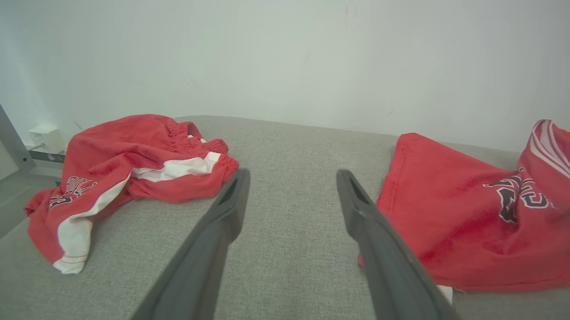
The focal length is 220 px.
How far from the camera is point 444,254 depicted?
0.206 meters

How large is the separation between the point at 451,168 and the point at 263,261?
1.047 ft

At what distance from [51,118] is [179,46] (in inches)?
23.25

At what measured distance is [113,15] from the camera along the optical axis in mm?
552

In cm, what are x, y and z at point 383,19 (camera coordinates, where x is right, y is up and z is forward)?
(24.8, 37.8, 52.6)

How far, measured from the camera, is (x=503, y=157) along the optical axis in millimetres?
429

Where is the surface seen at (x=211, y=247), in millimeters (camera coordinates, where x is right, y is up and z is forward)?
(-24, -25, 68)

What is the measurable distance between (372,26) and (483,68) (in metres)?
0.336

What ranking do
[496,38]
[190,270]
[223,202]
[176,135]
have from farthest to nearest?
1. [496,38]
2. [176,135]
3. [223,202]
4. [190,270]

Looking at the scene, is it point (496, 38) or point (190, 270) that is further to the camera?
point (496, 38)

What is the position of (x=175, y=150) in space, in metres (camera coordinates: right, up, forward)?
(-0.164, 0.027, 0.316)

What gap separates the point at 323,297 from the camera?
18.3 centimetres

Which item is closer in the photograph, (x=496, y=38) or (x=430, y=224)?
(x=430, y=224)

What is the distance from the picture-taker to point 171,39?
577 mm

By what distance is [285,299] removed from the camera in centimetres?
18.0

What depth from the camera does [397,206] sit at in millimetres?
255

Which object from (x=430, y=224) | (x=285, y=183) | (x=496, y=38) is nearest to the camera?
(x=430, y=224)

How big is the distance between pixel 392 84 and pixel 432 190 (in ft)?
1.416

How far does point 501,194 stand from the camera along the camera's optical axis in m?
0.255

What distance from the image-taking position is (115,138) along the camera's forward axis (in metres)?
0.310

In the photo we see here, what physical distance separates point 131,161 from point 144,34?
1.735 ft

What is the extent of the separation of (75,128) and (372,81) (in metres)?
1.020

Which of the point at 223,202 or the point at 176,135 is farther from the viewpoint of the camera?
the point at 176,135
